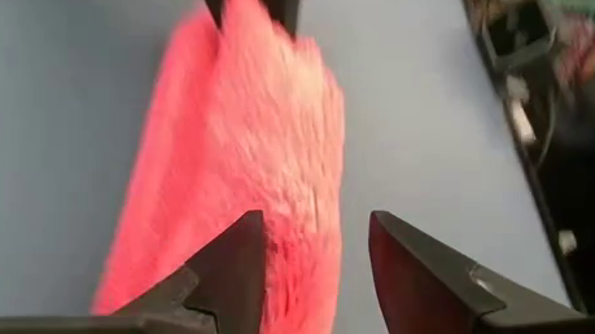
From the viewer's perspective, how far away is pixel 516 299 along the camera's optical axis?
64 mm

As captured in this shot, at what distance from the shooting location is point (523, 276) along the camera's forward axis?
250 mm

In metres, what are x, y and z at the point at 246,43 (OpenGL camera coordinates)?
(-0.015, 0.036, -0.120)

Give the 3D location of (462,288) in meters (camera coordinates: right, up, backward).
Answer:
(0.026, -0.019, -0.067)

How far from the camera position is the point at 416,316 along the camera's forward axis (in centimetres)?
7.9

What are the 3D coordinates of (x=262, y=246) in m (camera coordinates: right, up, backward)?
(-0.008, -0.018, -0.094)

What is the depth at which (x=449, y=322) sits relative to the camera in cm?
6.7

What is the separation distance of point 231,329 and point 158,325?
0.031m

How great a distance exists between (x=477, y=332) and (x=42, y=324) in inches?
2.12

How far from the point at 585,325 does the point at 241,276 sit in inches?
1.99

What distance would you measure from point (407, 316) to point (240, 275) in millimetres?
34

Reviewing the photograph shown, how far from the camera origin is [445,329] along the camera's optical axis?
69mm

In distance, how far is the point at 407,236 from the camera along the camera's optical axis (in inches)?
3.55

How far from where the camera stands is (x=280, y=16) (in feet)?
0.406

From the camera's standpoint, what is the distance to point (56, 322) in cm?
3.5

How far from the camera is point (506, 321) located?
0.057m

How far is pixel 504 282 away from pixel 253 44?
8.7 centimetres
